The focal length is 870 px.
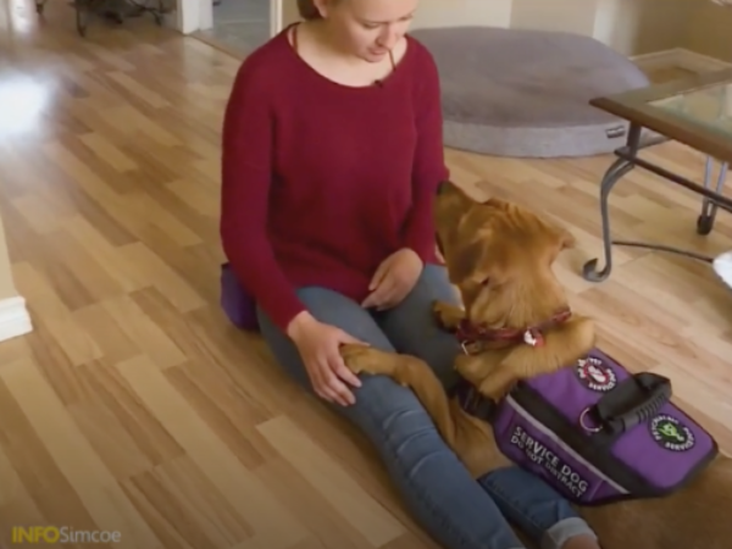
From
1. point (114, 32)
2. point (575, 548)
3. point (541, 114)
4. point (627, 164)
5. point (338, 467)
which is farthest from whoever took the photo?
point (114, 32)

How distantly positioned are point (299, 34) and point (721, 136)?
3.01 ft

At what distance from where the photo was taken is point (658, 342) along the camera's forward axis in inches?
76.5

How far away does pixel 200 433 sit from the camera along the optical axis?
1592 mm

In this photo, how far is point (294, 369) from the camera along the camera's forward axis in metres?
1.63

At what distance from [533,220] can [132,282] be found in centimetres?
109

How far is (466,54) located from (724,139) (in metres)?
1.66

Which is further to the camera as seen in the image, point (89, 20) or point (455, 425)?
point (89, 20)

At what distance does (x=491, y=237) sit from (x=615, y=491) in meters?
0.40

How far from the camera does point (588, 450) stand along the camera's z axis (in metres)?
1.21

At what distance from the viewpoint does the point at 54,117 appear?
3.02 meters

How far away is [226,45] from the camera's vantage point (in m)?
3.90

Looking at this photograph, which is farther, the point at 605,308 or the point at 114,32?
the point at 114,32

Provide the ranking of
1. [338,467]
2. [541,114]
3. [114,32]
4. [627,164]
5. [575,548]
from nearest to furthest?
[575,548] < [338,467] < [627,164] < [541,114] < [114,32]

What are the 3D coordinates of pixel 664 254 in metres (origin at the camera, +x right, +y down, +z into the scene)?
(0.79, -0.05, 2.31)

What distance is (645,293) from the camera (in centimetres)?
213

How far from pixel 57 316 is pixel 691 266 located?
157 centimetres

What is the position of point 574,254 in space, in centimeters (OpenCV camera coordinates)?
(55, -5, 229)

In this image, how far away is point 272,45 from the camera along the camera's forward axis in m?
1.51

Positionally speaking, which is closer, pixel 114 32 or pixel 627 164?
pixel 627 164

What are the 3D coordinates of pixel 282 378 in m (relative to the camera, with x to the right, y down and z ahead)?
(-0.17, 0.21, 1.75)

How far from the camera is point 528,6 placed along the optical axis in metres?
3.95

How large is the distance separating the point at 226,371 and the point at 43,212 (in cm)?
90
